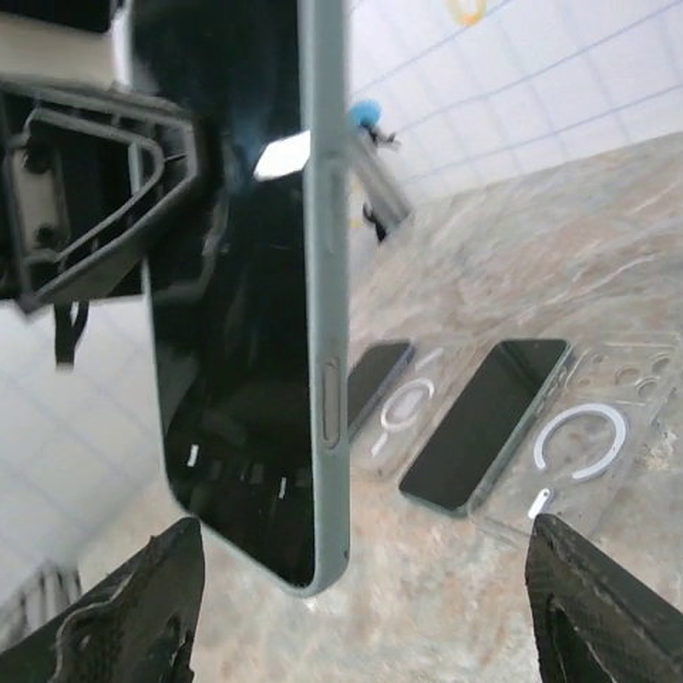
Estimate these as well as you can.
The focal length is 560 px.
how much to nudge the hand left or right for the phone located at [478, 437]
(Unit: cm)
7.7 centimetres right, roughly.

Determine whether the case located at [623, 377] is within 40 centimetres of the end-effector fingertips.
Yes

Camera distance of the phone located at [478, 437] (cm)?
I'd say 36.9 centimetres.

